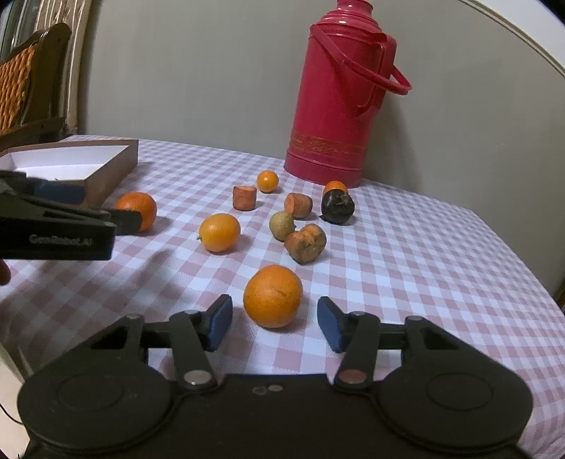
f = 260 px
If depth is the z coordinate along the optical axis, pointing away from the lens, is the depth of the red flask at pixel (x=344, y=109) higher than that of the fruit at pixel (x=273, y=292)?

yes

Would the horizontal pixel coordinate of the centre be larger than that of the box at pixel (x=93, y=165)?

yes

